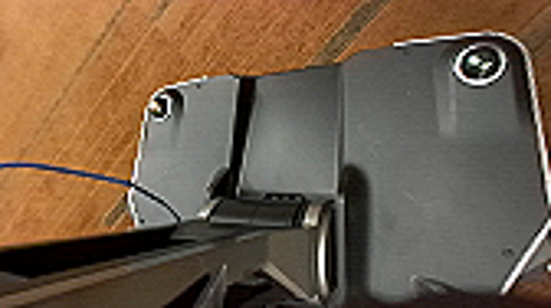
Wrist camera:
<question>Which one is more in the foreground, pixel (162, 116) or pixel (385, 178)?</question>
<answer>pixel (385, 178)</answer>
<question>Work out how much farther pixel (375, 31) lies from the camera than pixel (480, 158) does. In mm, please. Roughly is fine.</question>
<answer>roughly 329mm</answer>
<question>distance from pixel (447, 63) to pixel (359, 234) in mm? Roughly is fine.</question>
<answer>roughly 255mm</answer>
